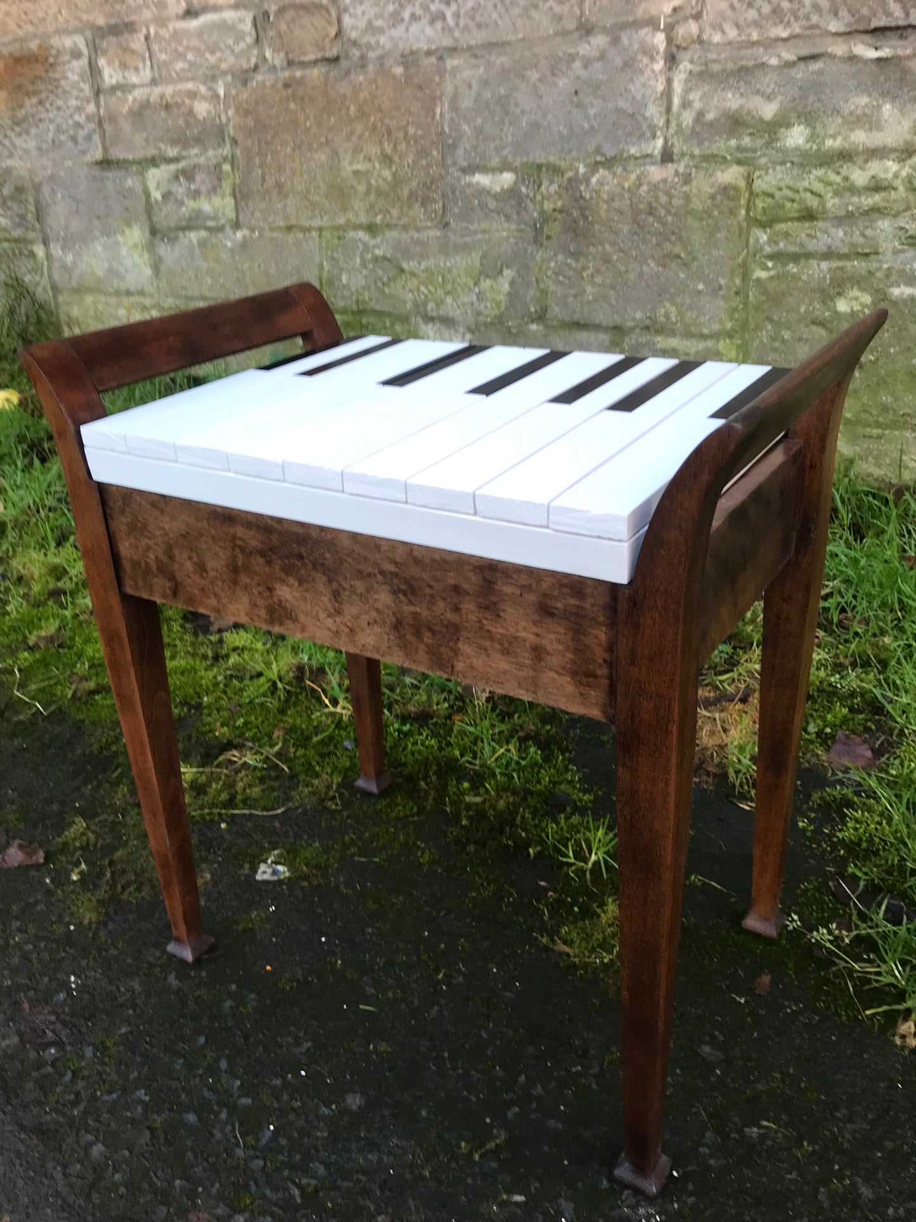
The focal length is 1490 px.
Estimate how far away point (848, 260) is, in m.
2.19
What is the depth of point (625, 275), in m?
2.36
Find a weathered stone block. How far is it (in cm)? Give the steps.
Location: (558, 101)
Edge pixels: (446, 118), (664, 84)
Apparent span = √((664 - 446)² + (118 - 84)²) = 221 px
Physical span ≈ 34.0 cm
Depth = focal length × physical span / apparent span = 1490 × 34.0 / 221 = 229.2 cm
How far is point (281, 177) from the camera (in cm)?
269.8
